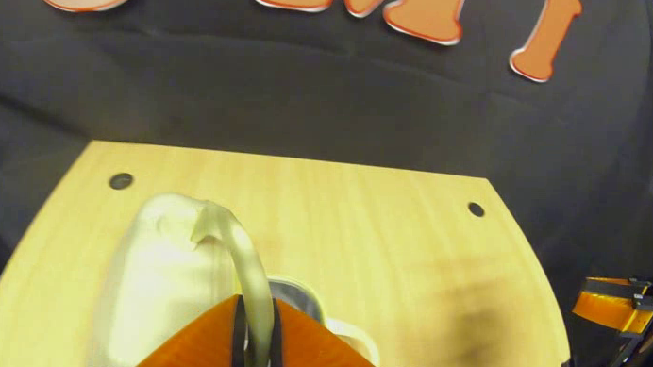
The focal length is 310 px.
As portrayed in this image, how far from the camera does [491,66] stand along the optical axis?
0.45m

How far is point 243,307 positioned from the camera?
0.14 m

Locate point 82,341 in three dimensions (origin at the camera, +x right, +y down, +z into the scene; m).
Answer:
(-0.305, 0.253, 0.250)

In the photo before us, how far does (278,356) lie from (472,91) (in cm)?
58.0

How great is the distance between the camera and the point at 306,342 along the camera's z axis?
0.352ft

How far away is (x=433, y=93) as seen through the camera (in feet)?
1.77

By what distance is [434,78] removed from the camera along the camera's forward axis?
51.0 cm

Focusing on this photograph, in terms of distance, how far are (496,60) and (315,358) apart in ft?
1.84

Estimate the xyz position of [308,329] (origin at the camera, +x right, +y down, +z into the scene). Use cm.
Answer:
(-0.5, 7.3, 11.8)

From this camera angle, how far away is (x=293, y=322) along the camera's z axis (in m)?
0.12

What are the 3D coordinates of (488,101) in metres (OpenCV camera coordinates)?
(0.332, -0.176, 0.522)

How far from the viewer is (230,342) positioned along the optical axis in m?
0.10

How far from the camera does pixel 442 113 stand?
1.900 feet

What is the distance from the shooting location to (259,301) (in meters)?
0.12
